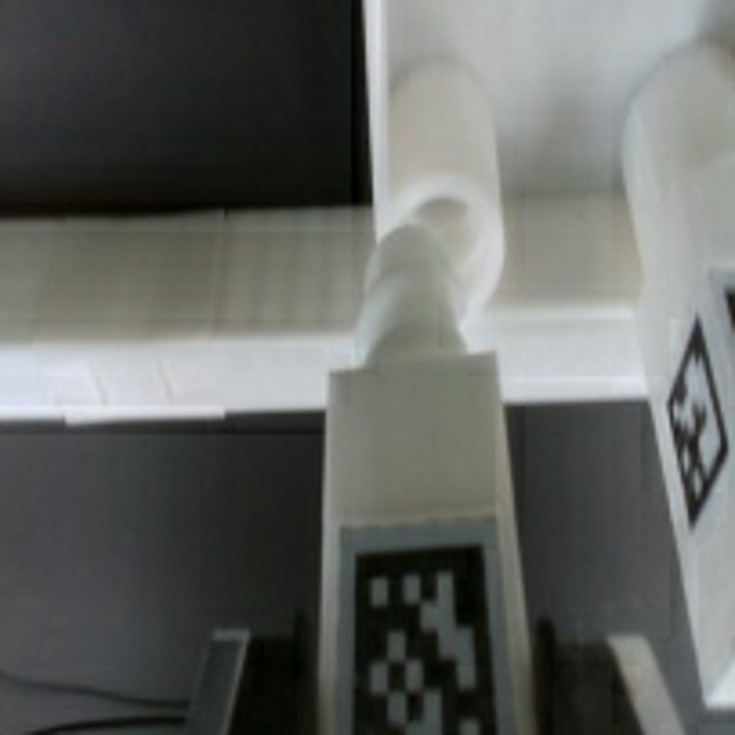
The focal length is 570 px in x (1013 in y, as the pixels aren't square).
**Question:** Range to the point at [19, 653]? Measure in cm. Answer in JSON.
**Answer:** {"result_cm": 33.3}

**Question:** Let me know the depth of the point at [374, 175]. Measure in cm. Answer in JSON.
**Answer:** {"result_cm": 13.6}

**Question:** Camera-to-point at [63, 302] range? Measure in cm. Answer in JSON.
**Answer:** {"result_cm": 16.5}

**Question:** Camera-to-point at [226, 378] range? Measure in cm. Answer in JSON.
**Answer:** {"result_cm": 16.9}

